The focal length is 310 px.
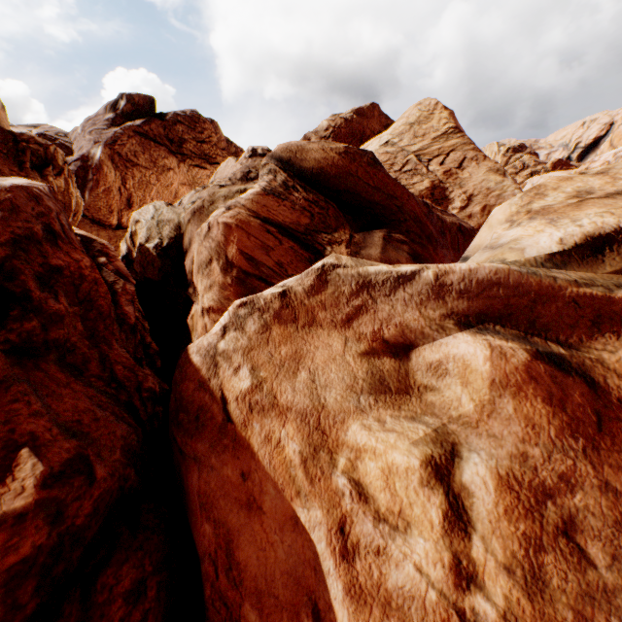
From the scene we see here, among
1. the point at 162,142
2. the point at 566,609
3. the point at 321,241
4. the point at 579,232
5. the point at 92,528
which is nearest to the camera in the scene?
the point at 566,609

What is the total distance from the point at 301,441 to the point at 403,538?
67.2 inches

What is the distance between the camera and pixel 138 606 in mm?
3814

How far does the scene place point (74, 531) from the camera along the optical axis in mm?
3498

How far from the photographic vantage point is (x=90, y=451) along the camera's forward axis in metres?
4.13

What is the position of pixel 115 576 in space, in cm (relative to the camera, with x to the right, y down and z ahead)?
(-235, 319, 373)

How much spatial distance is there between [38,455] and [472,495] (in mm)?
4959

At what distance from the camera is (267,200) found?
10.2 m

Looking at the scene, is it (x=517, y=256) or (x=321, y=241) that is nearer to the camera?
(x=517, y=256)

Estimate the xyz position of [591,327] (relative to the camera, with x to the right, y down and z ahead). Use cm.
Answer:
(335, 19, 371)

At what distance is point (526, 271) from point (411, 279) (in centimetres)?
143

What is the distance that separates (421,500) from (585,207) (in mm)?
4792

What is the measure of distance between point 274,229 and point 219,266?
89.7 inches

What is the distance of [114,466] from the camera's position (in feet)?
14.2

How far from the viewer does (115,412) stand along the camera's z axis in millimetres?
5172

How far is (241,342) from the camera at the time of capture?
5520 mm

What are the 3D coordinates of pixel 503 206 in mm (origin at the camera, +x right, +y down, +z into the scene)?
(4008, -2170, 6461)

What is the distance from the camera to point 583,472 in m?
3.33

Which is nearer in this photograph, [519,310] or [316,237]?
[519,310]

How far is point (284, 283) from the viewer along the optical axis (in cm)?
605

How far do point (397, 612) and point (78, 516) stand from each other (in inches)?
149

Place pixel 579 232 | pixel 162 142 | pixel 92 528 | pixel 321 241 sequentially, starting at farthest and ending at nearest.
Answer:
pixel 162 142 > pixel 321 241 > pixel 579 232 > pixel 92 528

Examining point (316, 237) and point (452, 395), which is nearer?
point (452, 395)
